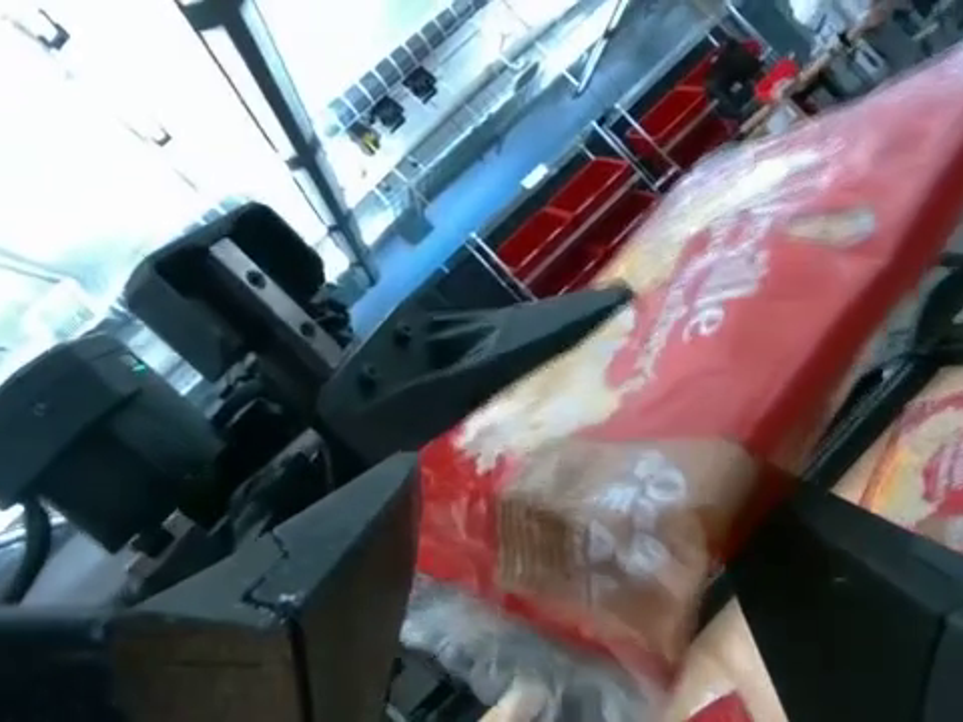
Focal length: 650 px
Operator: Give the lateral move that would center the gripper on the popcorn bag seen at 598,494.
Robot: It comes to 0.003 m right.
